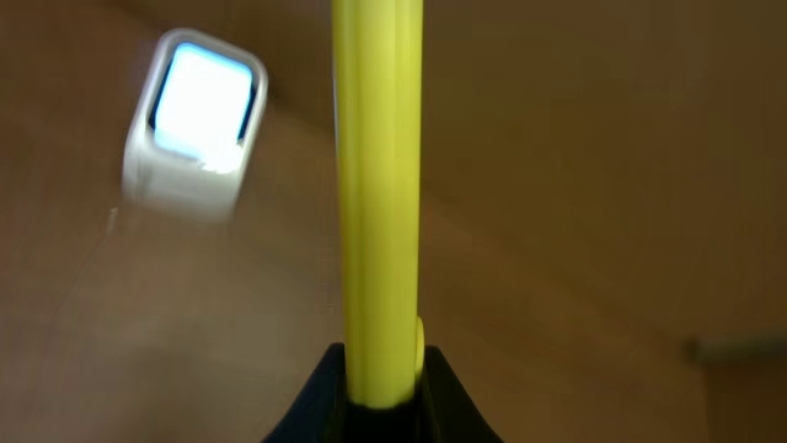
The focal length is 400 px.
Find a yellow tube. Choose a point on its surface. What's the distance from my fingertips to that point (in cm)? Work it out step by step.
Where the fingertips would meet: at (389, 366), depth ≈ 9.5 cm
Yellow tube: at (378, 25), depth ≈ 5.8 cm
Ahead = object depth − fingertip depth = 5.8 − 9.5 = -3.7 cm
Right of the fingertips ≈ -0.2 cm
Down from the fingertips ≈ -6.3 cm
Total distance = √(ahead² + right² + down²) = √((-3.7)² + (-0.2)² + (-6.3)²) = 7.3 cm
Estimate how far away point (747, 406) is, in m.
0.59
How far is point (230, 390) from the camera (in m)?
0.33
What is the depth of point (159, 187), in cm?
32.8
